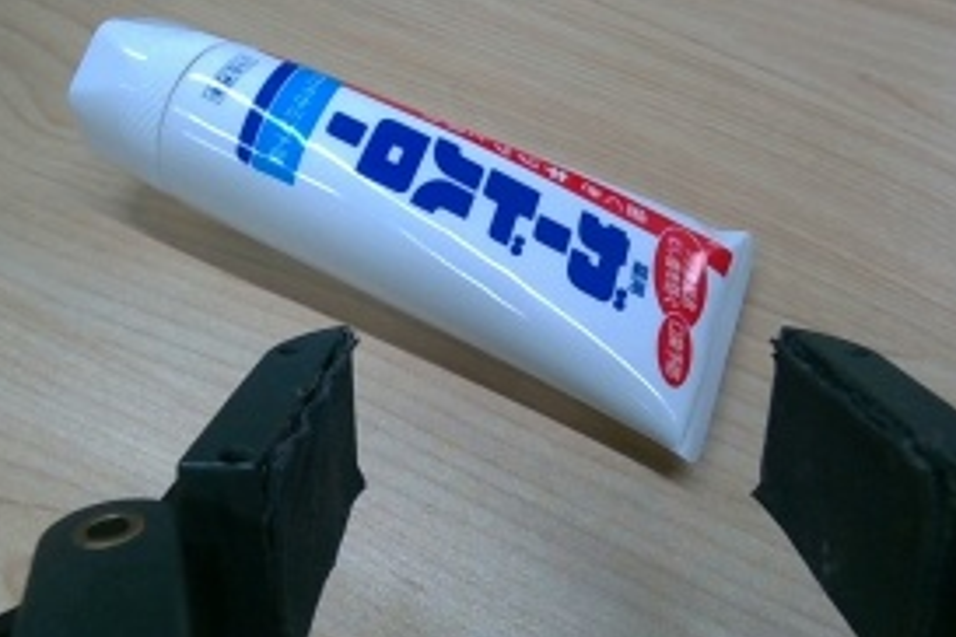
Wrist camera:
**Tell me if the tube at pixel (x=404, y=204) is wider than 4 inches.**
no

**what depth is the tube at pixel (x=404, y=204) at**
~6.1 inches

